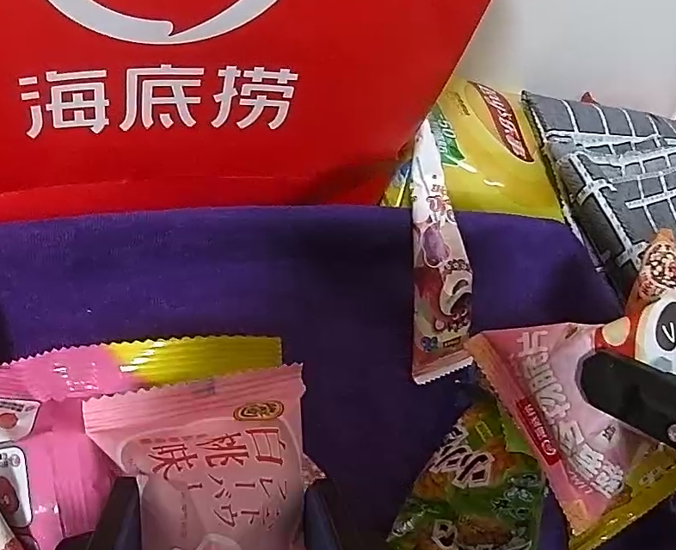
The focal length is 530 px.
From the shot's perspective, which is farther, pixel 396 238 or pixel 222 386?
pixel 396 238

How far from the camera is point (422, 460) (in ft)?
0.686

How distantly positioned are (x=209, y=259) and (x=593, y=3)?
1.155 feet

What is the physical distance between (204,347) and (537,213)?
24.0 centimetres

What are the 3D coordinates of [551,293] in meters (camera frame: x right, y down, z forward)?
(0.121, 0.006, 0.281)

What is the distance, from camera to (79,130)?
16.5cm

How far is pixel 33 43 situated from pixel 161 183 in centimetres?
7.9

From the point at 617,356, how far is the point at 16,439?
6.77 inches

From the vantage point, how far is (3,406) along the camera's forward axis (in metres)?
0.117

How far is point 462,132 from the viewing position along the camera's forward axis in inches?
11.49

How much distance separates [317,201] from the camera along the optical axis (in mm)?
236

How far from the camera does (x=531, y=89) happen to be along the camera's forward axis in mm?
399

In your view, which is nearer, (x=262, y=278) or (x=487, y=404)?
(x=487, y=404)

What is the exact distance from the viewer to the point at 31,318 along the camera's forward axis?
0.188 m

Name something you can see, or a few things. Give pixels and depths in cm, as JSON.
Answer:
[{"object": "green packet", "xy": [474, 510], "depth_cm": 16.2}, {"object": "pink-yellow packet", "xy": [61, 407], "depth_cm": 12.0}, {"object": "long purple-white stick packet", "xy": [439, 269], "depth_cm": 22.9}, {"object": "purple cloth", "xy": [199, 278], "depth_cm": 21.9}, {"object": "pink peach packet", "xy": [216, 502], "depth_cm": 9.8}]

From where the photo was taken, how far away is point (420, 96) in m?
0.205

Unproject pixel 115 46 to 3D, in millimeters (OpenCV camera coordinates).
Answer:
(-65, -74, 145)

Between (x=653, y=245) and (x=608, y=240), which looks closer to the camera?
(x=653, y=245)
